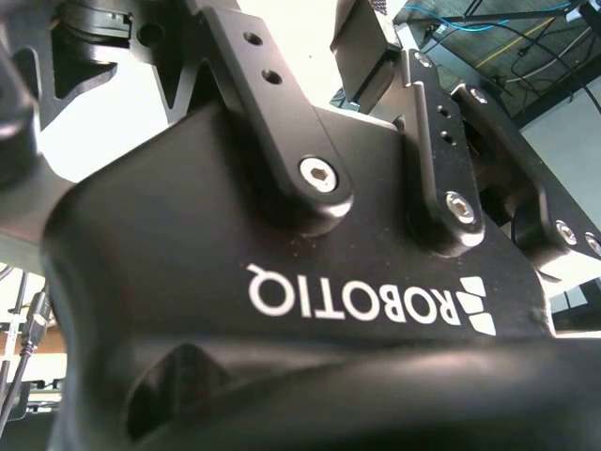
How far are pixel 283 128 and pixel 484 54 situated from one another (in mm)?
2167

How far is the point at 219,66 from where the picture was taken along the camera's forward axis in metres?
0.073

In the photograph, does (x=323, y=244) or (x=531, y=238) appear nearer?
(x=323, y=244)

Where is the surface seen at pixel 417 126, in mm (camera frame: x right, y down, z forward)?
(29, -23, 89)

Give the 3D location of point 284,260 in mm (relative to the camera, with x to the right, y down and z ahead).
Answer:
(-2, 6, 59)

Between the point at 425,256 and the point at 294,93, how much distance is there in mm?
40

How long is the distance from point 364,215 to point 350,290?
16 mm

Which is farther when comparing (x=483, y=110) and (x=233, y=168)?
(x=483, y=110)

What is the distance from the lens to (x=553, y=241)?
0.289ft

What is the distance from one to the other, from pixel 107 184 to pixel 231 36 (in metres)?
0.040

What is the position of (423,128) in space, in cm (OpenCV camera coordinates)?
(3.0, -2.2, 8.8)

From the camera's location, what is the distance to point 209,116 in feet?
0.229

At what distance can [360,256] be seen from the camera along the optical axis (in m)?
0.065

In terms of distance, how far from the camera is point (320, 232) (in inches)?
2.44

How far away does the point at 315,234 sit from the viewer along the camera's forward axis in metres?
0.062

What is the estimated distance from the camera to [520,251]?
0.086 m

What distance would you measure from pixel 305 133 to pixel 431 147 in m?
0.033

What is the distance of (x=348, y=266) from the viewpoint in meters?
0.063

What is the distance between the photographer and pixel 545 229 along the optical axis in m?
0.090

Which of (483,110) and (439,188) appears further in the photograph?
(483,110)
